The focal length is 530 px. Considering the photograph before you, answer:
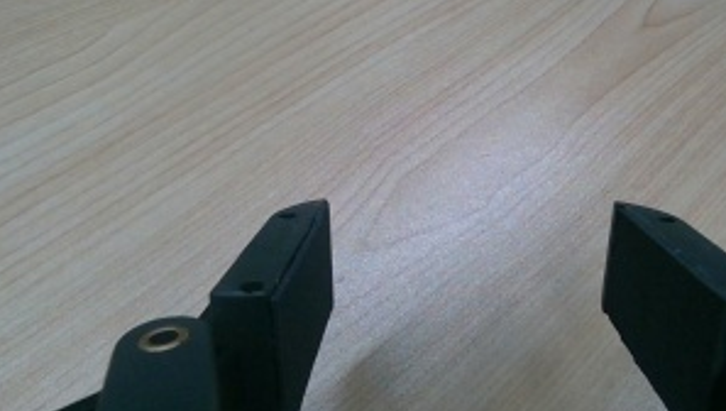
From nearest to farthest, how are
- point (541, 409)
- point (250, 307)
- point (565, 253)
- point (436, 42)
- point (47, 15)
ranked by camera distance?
1. point (250, 307)
2. point (541, 409)
3. point (565, 253)
4. point (436, 42)
5. point (47, 15)

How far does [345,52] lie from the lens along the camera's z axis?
0.583 feet

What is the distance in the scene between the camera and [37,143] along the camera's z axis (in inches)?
6.45

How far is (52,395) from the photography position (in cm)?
12.0

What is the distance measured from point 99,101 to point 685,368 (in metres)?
0.172

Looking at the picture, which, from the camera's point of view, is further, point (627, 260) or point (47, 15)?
point (47, 15)

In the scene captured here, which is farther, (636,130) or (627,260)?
(636,130)

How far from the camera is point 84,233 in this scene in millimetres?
144

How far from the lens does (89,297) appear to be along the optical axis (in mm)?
133

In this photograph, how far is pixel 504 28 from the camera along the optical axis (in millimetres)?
179

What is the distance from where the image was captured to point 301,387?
80mm

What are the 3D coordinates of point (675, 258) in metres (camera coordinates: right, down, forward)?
(0.046, 0.008, 0.073)

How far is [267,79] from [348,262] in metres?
0.073

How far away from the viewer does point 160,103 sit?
0.170 m

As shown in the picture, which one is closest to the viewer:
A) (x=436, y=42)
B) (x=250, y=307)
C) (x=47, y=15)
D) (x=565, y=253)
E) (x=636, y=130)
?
(x=250, y=307)

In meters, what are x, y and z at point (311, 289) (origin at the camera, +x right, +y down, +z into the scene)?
(-0.008, 0.013, 0.086)

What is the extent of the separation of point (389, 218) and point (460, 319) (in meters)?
0.033

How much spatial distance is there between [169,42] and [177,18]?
0.044ft

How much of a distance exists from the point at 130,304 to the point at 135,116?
6.4cm

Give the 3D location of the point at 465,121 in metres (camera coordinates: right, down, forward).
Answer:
(0.031, -0.025, 0.156)

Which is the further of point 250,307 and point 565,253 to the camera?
point 565,253

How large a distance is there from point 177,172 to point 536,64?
0.376ft

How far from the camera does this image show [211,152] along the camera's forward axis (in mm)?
156
